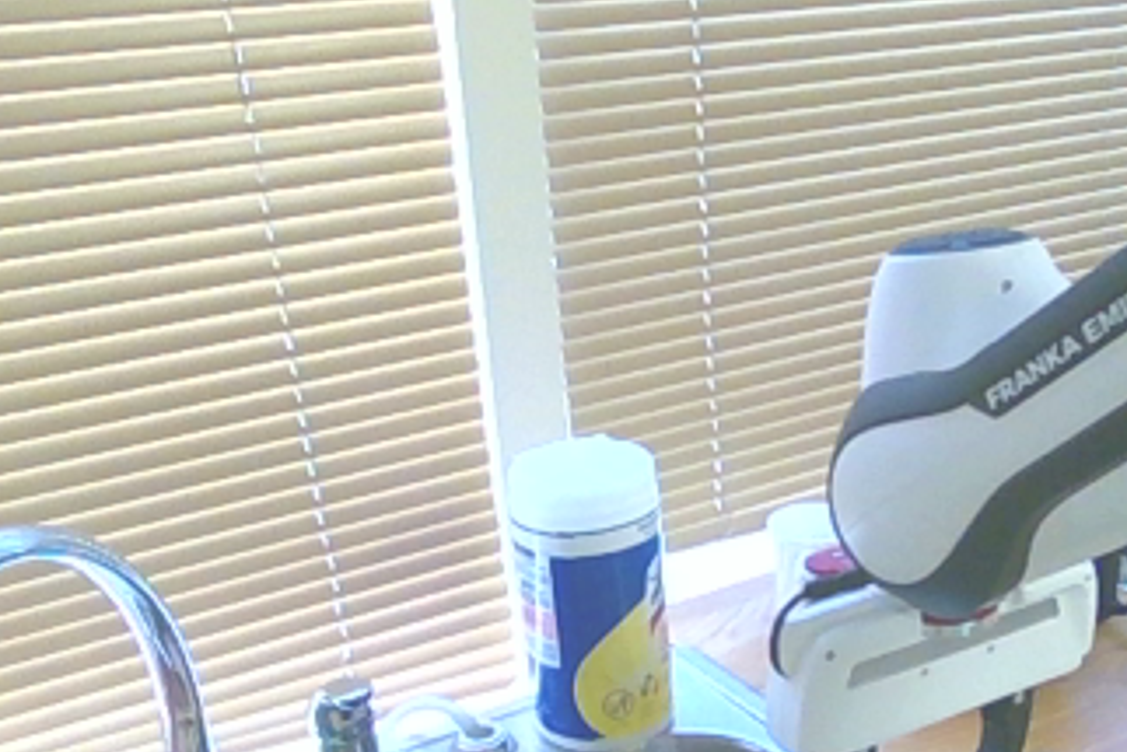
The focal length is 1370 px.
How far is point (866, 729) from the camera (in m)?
0.706
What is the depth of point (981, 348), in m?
0.624
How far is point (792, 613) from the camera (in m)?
0.675
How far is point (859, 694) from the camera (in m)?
0.695
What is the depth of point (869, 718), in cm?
70.4
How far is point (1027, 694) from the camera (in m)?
0.770
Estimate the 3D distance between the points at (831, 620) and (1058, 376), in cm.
23.1
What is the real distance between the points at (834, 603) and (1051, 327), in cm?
23.8
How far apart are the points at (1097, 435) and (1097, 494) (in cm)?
8.3
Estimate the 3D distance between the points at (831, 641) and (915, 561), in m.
0.141
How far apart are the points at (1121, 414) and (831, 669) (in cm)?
25.1
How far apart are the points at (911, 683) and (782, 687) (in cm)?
7.2
